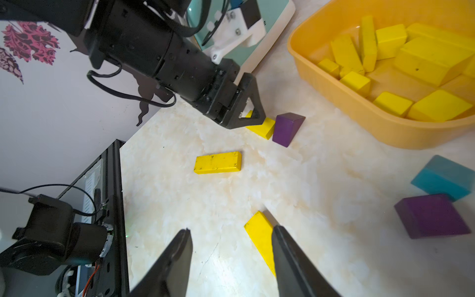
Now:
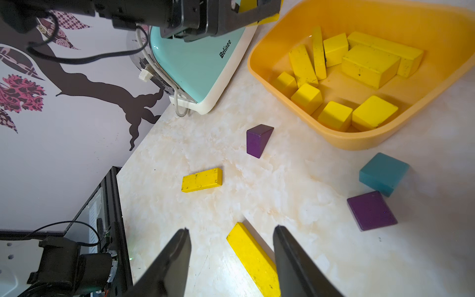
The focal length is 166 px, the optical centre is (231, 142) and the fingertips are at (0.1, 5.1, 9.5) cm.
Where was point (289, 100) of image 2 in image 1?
[339, 82]
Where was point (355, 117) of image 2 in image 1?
[414, 112]
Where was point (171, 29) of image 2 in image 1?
out of view
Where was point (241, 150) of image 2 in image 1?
[266, 137]
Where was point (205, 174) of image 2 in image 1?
[223, 157]
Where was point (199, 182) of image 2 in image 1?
[215, 163]
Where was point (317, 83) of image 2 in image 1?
[364, 74]
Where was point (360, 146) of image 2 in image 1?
[415, 144]
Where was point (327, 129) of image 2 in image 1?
[385, 113]
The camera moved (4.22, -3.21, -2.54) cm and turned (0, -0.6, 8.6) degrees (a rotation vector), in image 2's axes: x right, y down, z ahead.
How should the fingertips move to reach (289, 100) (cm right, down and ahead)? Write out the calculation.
Match in image 1: (339, 82)
Lens distortion: small
Without the rotation = (339, 82) rotated by (0, 0.6, -8.6) degrees = (331, 66)
Disparity in x = 331 - 289 = 42 px
Pixels from centre = 331 - 231 = 100 px
Depth = (focal length * move right - pixels from centre * move ahead) / disparity = (166 * 4.22 - 100 * (-2.54)) / 42 = (700.52 - (-254)) / 42 = 954.52 / 42 = 22.7 cm
Right of the camera: about 7.9 cm
Down from the camera: about -5.3 cm
Offset = (right, down, depth) - fingertips = (7.9, -5.3, 22.7) - (0.1, 5.1, 9.5) = (7.8, -10.4, 13.2) cm
Would closing now pinch that exact spot? no
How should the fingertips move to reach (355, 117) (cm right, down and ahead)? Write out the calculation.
Match in image 1: (414, 112)
Lens distortion: small
Without the rotation = (414, 112) rotated by (0, 0.6, -8.6) degrees = (411, 84)
Disparity in x = 411 - 355 = 56 px
Pixels from centre = 411 - 231 = 180 px
Depth = (focal length * move right - pixels from centre * move ahead) / disparity = (166 * 4.22 - 180 * (-2.54)) / 56 = (700.52 - (-457.2)) / 56 = 1157.72 / 56 = 20.7 cm
Right of the camera: about 15.4 cm
Down from the camera: about -2.9 cm
Offset = (right, down, depth) - fingertips = (15.4, -2.9, 20.7) - (0.1, 5.1, 9.5) = (15.3, -8.0, 11.2) cm
Would closing now pinch that exact spot? no
